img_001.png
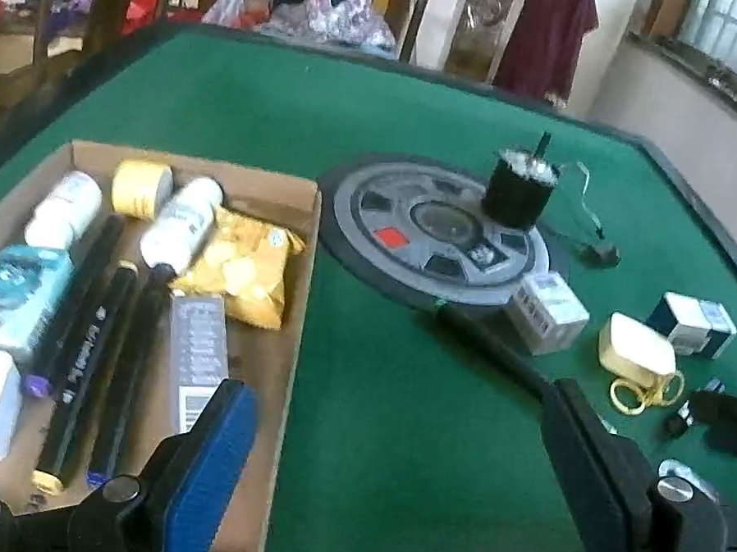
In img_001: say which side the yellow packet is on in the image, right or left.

Left

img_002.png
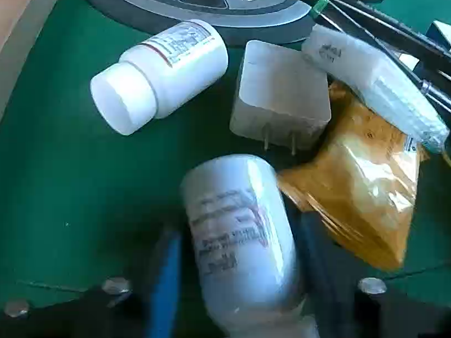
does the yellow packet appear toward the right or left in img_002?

Right

